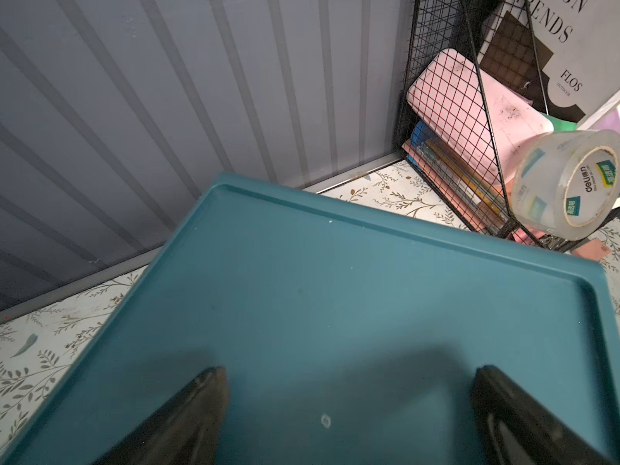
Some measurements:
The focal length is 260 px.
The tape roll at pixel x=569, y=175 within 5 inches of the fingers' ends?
No.
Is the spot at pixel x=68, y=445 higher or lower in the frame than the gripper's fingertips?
Lower.
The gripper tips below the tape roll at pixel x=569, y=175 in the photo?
Yes.
